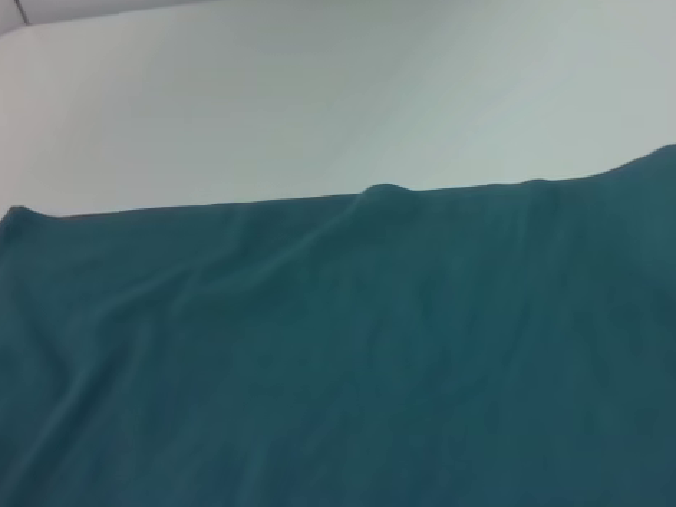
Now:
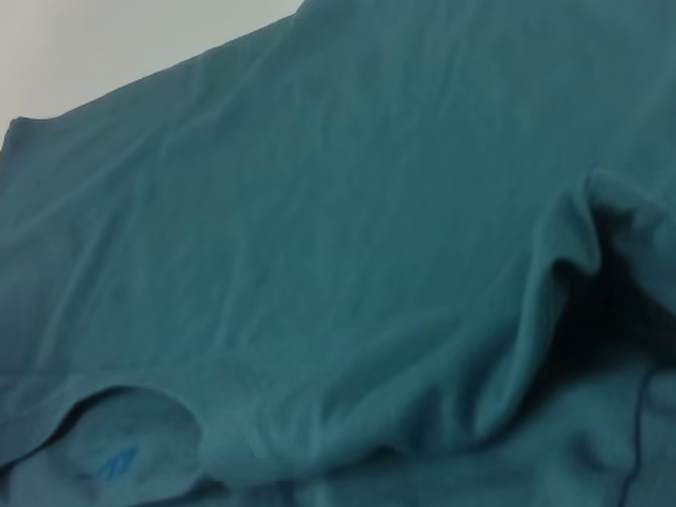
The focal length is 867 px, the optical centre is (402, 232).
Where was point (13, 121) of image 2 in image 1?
[12, 209]
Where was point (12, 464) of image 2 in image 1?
out of view
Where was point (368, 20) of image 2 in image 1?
[434, 233]
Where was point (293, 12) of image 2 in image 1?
[351, 193]
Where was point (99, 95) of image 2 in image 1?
[117, 208]
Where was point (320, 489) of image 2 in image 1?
out of view
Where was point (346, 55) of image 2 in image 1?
[407, 265]
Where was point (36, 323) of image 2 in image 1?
out of view
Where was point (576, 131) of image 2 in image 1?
[671, 460]
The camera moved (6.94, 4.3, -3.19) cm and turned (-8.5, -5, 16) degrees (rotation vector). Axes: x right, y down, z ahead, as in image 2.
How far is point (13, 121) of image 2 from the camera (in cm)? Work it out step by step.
Match in image 1: (12, 209)
Lens distortion: small
Without the rotation = (12, 209) rotated by (8.5, 5, -16) degrees = (88, 179)
Parallax in x = 88 - 13 = 75 px
Pixels from centre = 88 - 402 = -314 px
Depth = (focal length · move right - pixels from centre · move ahead) / parallax = (867 · 6.94 - (-314) · (-3.19)) / 75 = (6016.98 - 1001.66) / 75 = 5015.32 / 75 = 66.9 cm
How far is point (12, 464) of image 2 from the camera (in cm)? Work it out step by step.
Match in image 1: out of view, so can't triangulate
Depth ≈ 38.6 cm
